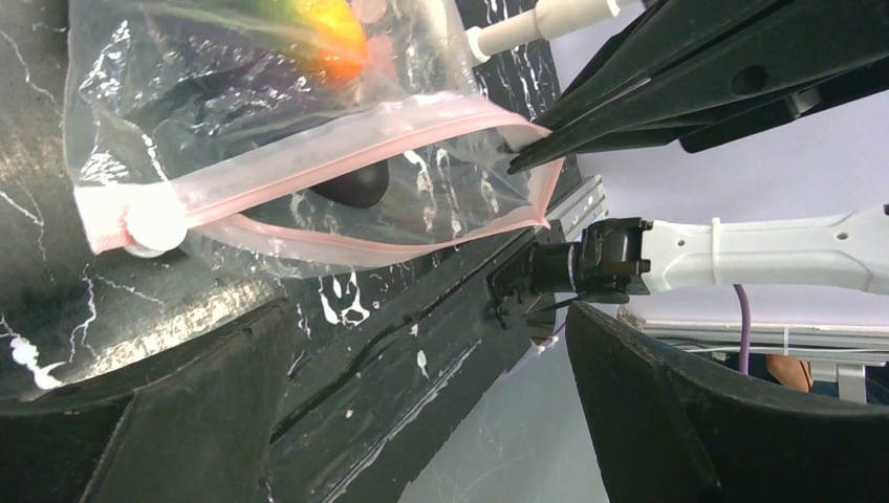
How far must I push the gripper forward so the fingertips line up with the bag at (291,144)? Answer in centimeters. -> around 3 cm
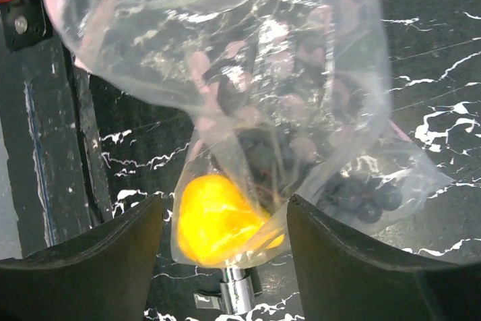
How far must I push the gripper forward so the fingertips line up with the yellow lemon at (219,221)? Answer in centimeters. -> around 3 cm
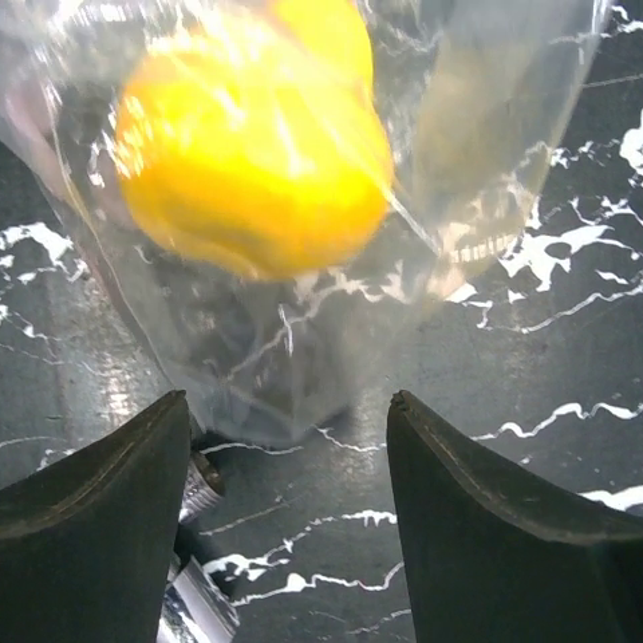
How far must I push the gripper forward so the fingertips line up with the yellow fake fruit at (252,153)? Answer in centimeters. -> around 4 cm
